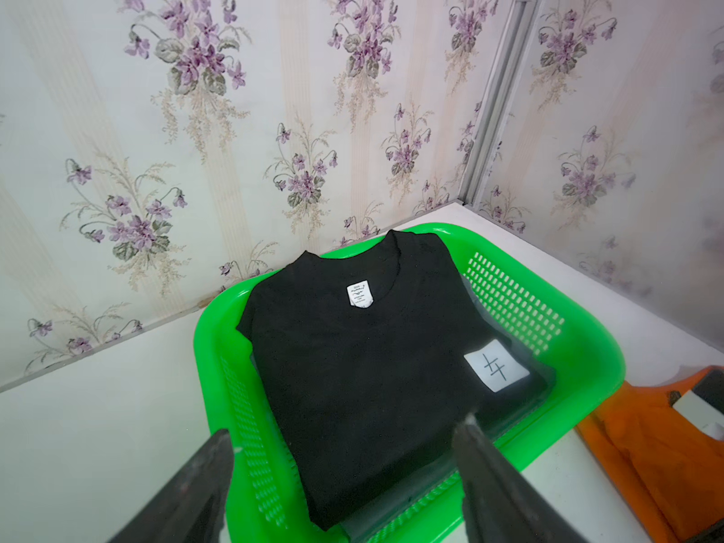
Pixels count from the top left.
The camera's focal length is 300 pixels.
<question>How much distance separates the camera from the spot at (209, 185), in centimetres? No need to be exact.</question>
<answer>38 cm</answer>
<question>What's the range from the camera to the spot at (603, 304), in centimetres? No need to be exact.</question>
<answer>50 cm</answer>
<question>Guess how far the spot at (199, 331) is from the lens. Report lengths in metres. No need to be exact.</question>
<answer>0.28 m</answer>
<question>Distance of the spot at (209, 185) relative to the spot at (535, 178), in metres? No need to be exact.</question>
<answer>0.62 m</answer>
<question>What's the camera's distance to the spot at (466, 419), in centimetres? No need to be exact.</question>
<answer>29 cm</answer>
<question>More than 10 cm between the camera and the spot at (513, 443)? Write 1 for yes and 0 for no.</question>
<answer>1</answer>
